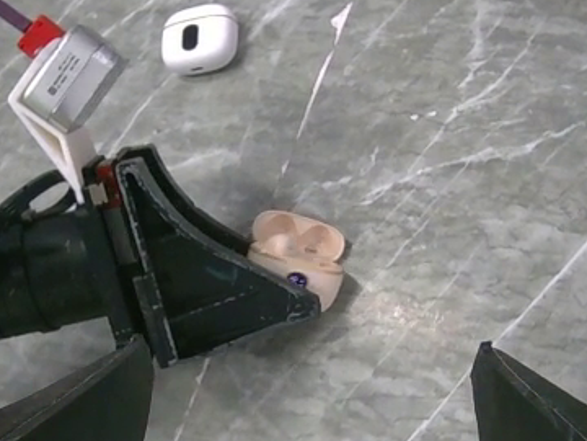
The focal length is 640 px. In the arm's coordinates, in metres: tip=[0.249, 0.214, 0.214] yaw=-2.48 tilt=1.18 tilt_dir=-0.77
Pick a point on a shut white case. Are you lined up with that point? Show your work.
Shut white case: at (201, 38)
Going straight down, the gripper lands at: (452, 420)
Gap right in the picture ≈ -0.146 m
Gap up in the picture ≈ 0.244 m
Picture right, in the arm's axes = (cos(yaw), sin(yaw)) = (cos(-2.48), sin(-2.48)) = (-0.789, -0.614)
Picture up, in the arm's axes = (-sin(yaw), cos(yaw)) = (0.614, -0.789)
Move = gap right × picture right + gap up × picture up = -0.146 × (-0.789, -0.614) + 0.244 × (0.614, -0.789) = (0.265, -0.103) m
New position = tip + move = (0.249, 0.214) + (0.265, -0.103) = (0.514, 0.111) m
Length of the move = √(0.265² + (-0.103)²) = 0.284 m
Lined up (within 0.02 m)? 0.284 ≥ 0.02, so no
